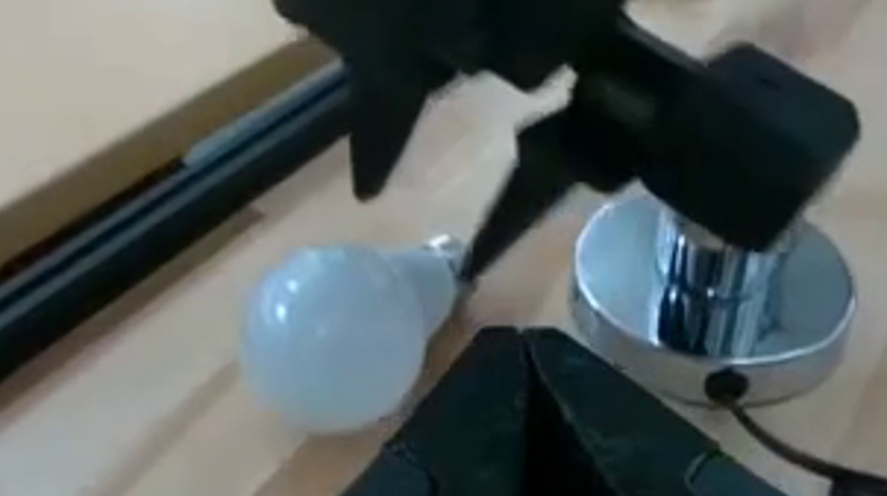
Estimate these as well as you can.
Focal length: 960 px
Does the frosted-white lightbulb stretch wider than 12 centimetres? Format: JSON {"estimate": false}
